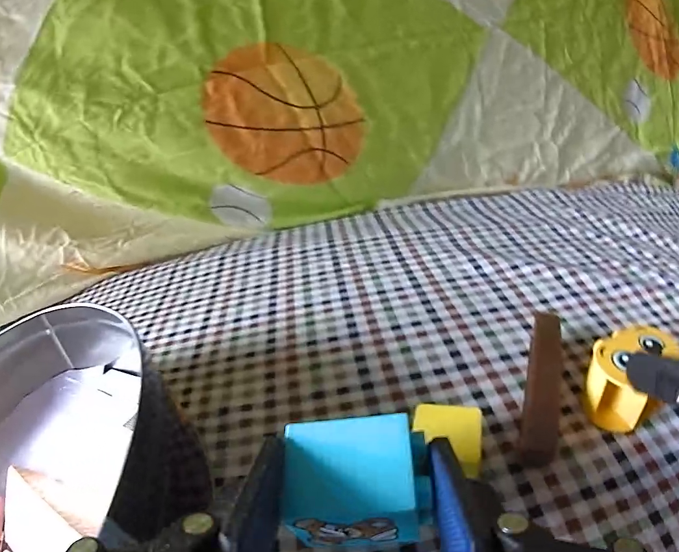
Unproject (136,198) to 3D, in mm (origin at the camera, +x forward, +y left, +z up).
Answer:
(383, 216, 91)

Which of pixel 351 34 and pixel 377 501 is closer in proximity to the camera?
pixel 377 501

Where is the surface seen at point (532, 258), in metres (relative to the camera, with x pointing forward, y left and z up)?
(0.314, -0.164, 0.020)

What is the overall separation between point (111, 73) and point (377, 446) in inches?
15.57

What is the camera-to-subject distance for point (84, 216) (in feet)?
1.234

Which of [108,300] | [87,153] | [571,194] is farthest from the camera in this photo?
[571,194]

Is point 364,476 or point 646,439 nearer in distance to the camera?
point 364,476

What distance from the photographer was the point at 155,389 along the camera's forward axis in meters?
0.140

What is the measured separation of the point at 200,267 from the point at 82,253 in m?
0.157

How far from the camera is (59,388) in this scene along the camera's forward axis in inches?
9.22

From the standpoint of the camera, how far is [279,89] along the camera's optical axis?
0.355m

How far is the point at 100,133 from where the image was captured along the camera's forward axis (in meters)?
0.330

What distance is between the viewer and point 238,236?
0.442 meters

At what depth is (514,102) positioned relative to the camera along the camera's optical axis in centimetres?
40.3

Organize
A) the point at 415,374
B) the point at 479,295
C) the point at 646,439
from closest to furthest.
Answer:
the point at 646,439 → the point at 415,374 → the point at 479,295

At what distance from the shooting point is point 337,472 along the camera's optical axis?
99 millimetres

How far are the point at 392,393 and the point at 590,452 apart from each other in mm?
108

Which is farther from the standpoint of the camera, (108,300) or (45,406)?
(108,300)

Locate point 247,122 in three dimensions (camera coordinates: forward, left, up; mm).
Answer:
(364, 90, 153)

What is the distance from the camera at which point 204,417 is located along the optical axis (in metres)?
0.206

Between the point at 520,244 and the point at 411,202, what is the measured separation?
0.149 m

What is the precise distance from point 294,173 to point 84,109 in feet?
0.765

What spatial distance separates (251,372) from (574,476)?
18.9 cm
